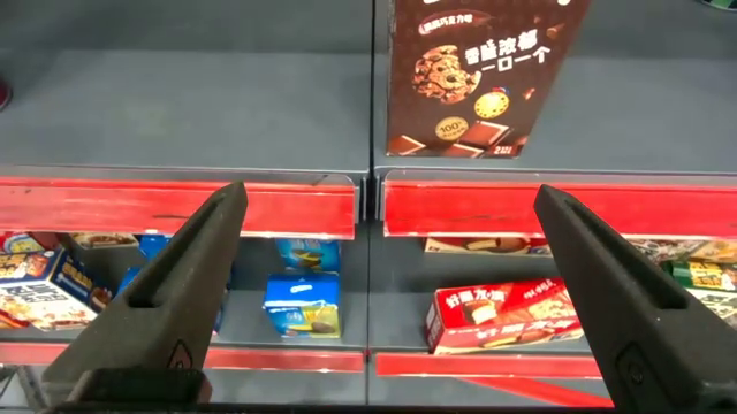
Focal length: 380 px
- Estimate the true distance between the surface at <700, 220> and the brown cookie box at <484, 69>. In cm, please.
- Approx. 18.9 centimetres.
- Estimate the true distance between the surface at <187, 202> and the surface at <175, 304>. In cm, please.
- Approx. 19.6 centimetres.
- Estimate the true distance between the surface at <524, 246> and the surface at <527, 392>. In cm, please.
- Approx. 41.5 centimetres.
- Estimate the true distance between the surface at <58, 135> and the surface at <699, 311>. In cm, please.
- Approx. 35.9 centimetres.
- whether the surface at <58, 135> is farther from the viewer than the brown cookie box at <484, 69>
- Yes.
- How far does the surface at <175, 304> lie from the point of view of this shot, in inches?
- Approx. 3.1 inches.
